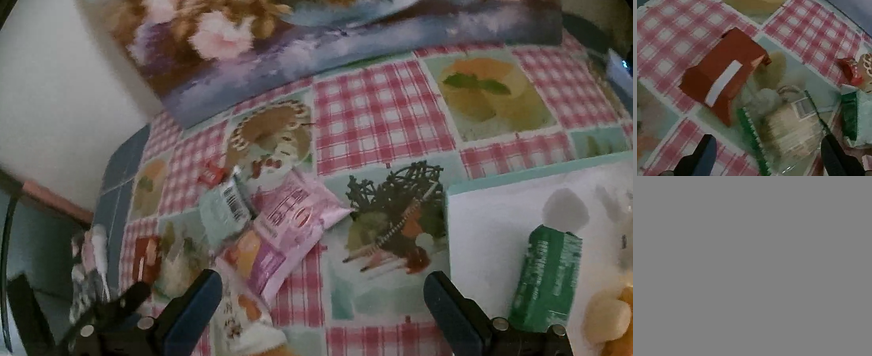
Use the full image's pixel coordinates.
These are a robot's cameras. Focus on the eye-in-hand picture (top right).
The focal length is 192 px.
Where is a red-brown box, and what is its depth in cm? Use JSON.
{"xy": [724, 74], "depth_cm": 15.3}
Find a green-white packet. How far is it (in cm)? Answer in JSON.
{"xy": [865, 118], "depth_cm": 18.1}
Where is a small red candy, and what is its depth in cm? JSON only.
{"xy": [851, 69], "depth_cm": 21.7}
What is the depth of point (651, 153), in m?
0.132
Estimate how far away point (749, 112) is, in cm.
17.4
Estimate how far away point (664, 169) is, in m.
0.131
